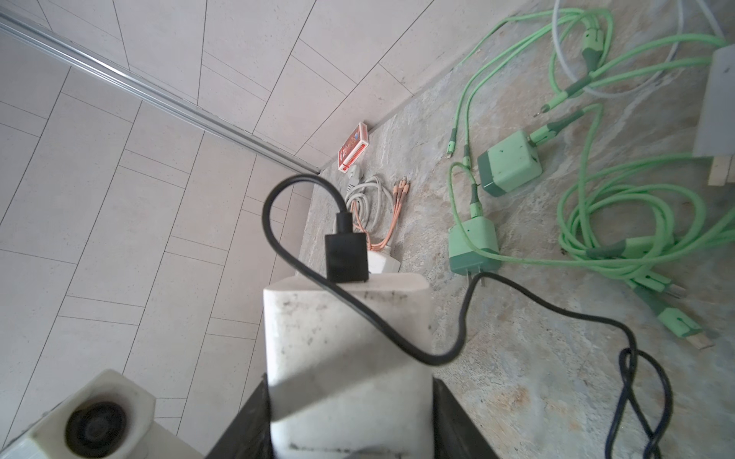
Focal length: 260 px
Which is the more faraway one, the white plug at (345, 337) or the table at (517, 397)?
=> the table
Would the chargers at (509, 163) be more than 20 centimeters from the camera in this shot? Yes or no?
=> yes
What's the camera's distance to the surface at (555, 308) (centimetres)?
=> ~20.0 centimeters
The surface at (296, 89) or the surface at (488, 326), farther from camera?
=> the surface at (296, 89)
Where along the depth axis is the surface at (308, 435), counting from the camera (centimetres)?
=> ~7.8 centimeters
